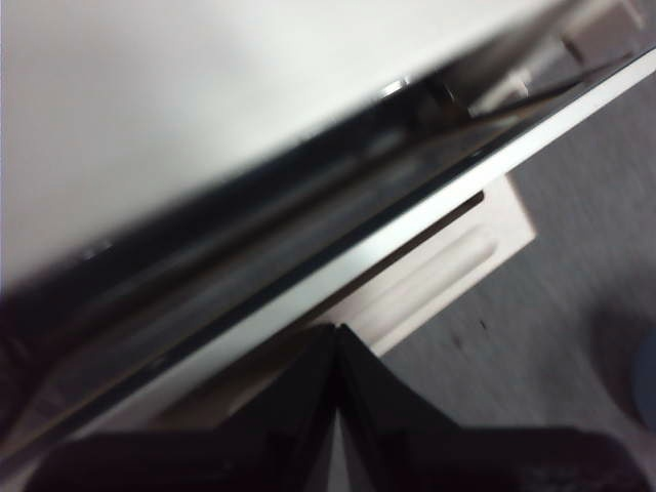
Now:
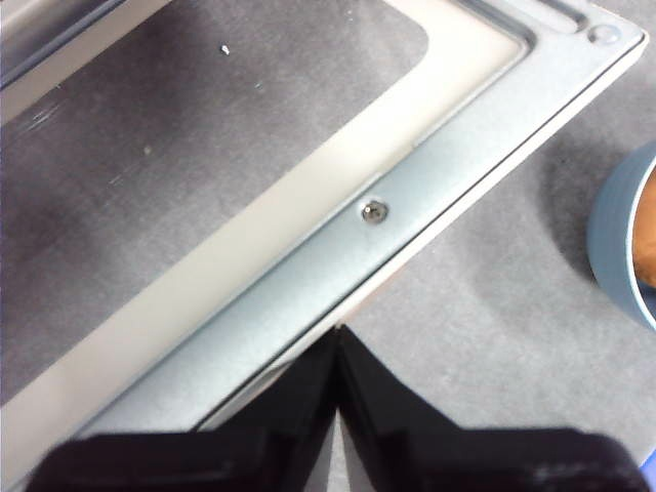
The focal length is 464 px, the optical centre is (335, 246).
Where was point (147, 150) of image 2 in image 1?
hidden
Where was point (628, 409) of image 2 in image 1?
out of view
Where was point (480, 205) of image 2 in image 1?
[547, 353]
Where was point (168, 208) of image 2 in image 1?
hidden
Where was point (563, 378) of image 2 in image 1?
out of view
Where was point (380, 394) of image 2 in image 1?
on the gripper
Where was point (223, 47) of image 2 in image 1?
hidden
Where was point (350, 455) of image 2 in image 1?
on the gripper
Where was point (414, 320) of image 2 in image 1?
hidden
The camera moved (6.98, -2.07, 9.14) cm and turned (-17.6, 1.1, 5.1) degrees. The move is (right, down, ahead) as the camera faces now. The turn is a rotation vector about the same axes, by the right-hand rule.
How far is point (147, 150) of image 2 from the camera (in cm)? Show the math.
Match in image 1: hidden, so can't triangulate
Estimated depth ≈ 22.7 cm
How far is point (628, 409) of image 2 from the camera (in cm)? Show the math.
Match in image 1: out of view, so can't triangulate
Estimated depth ≈ 29.6 cm
